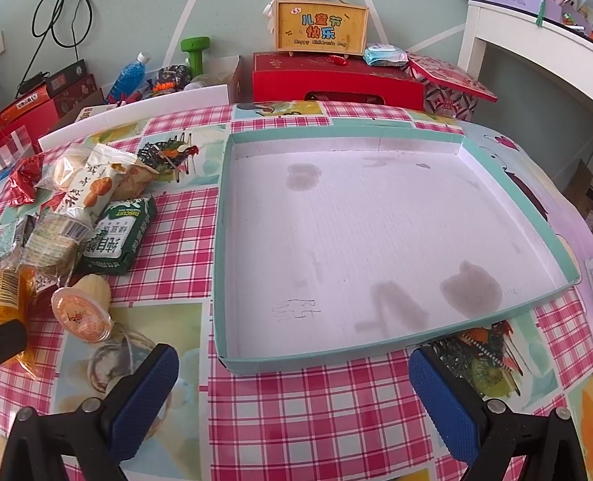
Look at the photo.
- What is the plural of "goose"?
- Geese
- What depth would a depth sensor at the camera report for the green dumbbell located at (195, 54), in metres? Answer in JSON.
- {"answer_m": 0.539}
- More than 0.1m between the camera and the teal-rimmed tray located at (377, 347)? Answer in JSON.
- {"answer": true}
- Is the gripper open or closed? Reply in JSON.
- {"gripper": "open"}
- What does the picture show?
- A gripper hovers over a table with a patterned tablecloth, an empty shallow tray and a pile of packaged snacks on the left.
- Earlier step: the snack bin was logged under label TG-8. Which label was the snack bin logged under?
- The snack bin was logged under label TG-8.
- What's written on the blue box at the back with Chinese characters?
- That box is yellow-orange, not blue; it says "儿童节快乐".
